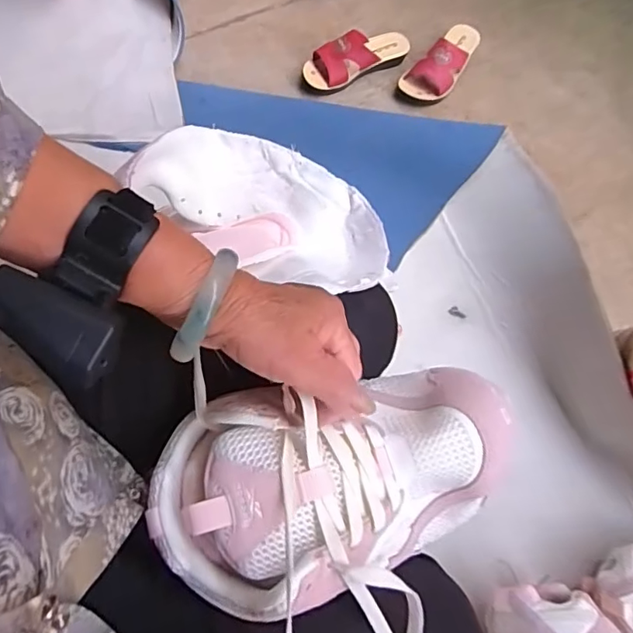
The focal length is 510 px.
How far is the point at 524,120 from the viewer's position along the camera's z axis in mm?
998

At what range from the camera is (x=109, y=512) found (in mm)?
320

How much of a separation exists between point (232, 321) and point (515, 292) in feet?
2.265

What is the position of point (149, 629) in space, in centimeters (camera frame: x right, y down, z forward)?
(-10.8, 18.9, 34.6)

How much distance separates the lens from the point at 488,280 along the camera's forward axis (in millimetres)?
874

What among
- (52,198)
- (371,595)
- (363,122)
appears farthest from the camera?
(363,122)

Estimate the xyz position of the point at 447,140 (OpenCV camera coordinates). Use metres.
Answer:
(0.213, -0.302, 0.862)

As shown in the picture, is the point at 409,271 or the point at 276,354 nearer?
the point at 276,354

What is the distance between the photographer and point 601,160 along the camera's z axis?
3.298ft

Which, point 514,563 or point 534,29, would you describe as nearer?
point 514,563

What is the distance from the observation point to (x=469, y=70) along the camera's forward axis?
999 mm

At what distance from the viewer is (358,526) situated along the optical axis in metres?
0.323

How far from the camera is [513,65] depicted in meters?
1.018

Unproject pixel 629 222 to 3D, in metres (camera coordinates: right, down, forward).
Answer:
(0.537, -0.182, 0.982)

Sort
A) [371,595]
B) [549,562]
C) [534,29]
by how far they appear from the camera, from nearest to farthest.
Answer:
1. [371,595]
2. [549,562]
3. [534,29]

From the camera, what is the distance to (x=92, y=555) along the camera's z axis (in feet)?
0.971

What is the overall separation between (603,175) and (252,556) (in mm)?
971

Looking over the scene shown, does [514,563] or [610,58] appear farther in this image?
[610,58]

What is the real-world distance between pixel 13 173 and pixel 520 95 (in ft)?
3.340

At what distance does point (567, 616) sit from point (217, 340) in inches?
23.03

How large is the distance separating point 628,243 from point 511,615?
63.1 cm

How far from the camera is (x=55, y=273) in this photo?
23.9 cm

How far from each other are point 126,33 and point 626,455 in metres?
1.032
